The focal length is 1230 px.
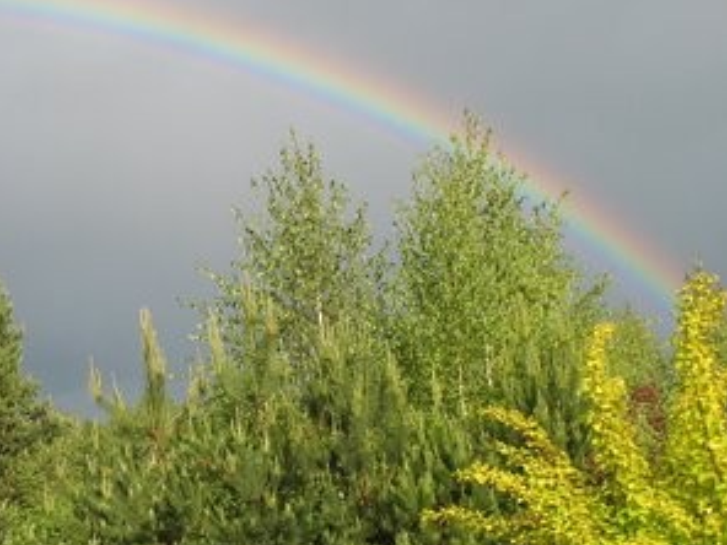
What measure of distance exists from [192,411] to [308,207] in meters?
10.0

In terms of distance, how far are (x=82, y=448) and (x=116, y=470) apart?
1.73 m

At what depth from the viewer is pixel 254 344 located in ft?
47.0

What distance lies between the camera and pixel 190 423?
13740 millimetres

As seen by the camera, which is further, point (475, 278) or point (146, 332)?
point (475, 278)

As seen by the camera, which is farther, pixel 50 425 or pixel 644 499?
pixel 50 425

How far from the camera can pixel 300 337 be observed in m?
21.7

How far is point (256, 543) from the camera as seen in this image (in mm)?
12921

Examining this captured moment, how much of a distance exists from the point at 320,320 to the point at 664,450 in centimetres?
1567

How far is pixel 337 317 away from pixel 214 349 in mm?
9044

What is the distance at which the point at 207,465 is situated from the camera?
13374 mm

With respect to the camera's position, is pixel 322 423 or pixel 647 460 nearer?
pixel 647 460

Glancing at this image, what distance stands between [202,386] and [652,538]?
888 centimetres

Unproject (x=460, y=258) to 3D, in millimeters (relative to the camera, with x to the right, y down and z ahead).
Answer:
(1630, -221, 21240)

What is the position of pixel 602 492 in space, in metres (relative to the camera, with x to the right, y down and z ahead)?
(1.35, 1.25, 7.11)

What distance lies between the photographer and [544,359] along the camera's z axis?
13.3 meters

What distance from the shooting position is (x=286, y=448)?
13319 millimetres

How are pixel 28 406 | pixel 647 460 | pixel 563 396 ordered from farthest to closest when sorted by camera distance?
pixel 28 406 > pixel 563 396 > pixel 647 460

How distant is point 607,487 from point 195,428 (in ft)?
24.1

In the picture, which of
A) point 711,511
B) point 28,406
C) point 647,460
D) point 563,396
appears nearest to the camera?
point 711,511

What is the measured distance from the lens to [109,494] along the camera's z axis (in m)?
13.5

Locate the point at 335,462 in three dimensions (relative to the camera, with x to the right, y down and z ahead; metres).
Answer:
(-0.31, 2.09, 13.50)

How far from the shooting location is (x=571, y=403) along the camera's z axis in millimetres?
12879
